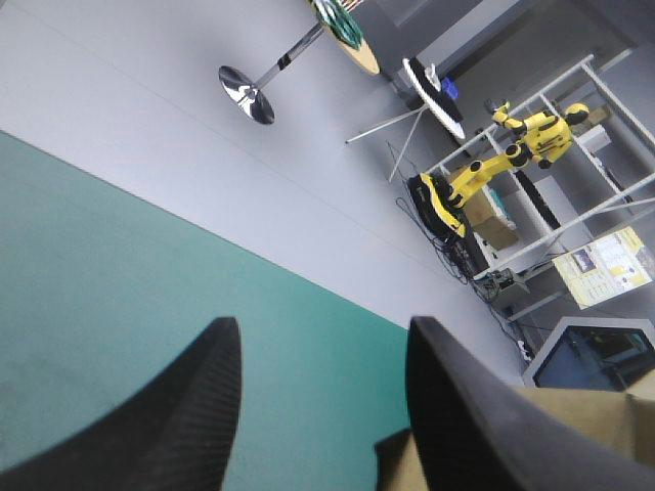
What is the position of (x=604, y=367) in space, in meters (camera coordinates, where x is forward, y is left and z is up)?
(3.190, -1.749, -0.922)

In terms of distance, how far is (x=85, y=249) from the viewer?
0.479 m

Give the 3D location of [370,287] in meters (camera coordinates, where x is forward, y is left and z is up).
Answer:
(2.614, -0.245, -0.351)

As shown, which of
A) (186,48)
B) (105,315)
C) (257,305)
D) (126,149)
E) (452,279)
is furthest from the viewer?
(452,279)

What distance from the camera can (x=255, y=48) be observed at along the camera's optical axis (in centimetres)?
332.2

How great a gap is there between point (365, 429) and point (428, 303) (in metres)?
2.515

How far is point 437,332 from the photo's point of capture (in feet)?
0.346

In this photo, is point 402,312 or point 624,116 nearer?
point 402,312

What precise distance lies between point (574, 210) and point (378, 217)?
5.984 feet

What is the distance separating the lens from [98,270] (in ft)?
1.562

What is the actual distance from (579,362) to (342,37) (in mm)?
2623

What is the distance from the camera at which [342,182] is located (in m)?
3.148

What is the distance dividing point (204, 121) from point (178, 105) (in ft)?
0.447

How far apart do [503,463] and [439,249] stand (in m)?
3.868

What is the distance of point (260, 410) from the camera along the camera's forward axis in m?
0.524

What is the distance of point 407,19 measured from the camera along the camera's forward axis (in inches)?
194.97

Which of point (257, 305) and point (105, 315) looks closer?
point (105, 315)

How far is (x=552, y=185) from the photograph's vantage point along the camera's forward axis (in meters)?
4.223

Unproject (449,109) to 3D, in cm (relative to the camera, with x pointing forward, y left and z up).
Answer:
(367.2, -91.2, 80.0)

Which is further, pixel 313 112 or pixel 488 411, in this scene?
pixel 313 112

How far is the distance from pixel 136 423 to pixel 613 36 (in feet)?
17.020

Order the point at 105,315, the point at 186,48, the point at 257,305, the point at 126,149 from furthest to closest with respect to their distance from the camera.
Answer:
the point at 186,48, the point at 126,149, the point at 257,305, the point at 105,315

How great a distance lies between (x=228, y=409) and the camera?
105mm
